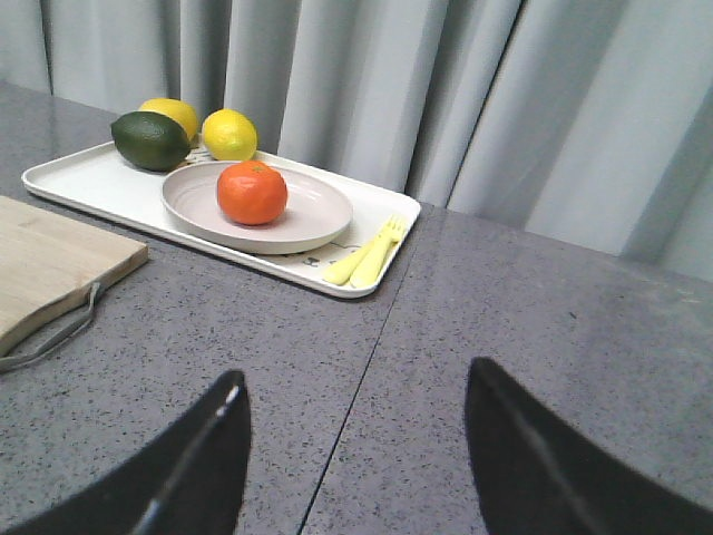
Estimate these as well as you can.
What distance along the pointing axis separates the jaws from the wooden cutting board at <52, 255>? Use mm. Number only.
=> 317
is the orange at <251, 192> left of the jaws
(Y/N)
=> Y
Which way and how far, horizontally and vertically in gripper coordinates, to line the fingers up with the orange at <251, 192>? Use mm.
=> left: 103; down: 60
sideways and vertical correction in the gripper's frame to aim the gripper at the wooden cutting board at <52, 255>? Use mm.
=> left: 242; down: 84
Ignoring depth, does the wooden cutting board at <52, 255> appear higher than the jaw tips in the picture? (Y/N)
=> Y
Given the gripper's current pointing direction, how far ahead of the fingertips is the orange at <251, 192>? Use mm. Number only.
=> 432
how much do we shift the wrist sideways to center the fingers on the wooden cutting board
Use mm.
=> left: 242
